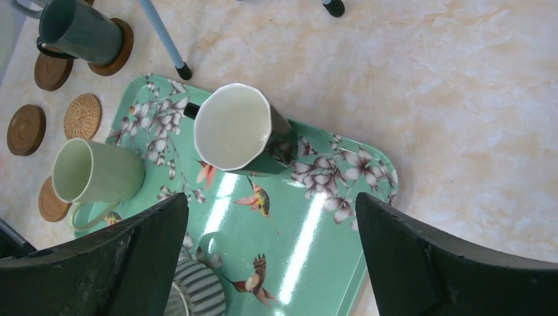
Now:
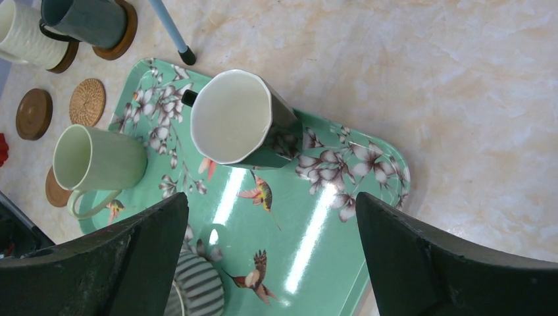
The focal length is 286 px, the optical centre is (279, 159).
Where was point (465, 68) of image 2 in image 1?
[442, 80]
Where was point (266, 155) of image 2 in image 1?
[265, 161]
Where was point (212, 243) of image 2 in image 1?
[211, 250]
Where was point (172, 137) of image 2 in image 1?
[170, 149]
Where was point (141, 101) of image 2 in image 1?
[138, 115]
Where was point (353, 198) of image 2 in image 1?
[348, 200]
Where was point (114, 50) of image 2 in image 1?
[111, 66]
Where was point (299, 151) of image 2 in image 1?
[294, 159]
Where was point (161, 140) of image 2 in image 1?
[159, 152]
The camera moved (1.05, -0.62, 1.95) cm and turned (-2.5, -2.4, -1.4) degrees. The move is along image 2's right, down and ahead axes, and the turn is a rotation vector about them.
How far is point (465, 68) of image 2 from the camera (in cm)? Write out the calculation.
In image 1: (442, 80)
Lens distortion: small
Without the rotation = (442, 80) rotated by (2.5, 2.4, 1.4) degrees = (463, 69)
Disparity in x = 463 - 465 = -2 px, too small to triangulate
Depth ~ 27.6 cm
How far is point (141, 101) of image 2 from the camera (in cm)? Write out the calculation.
In image 1: (138, 115)
Lens distortion: small
Without the rotation = (138, 115) rotated by (2.5, 2.4, 1.4) degrees = (153, 100)
Disparity in x = 153 - 141 = 12 px
Pixels from centre = 153 - 279 = -126 px
Depth = (focal length * move right - pixels from centre * move ahead) / disparity = (286 * 1.05 - (-126) * 1.95) / 12 = (300.3 - (-245.7)) / 12 = 546 / 12 = 45.5 cm
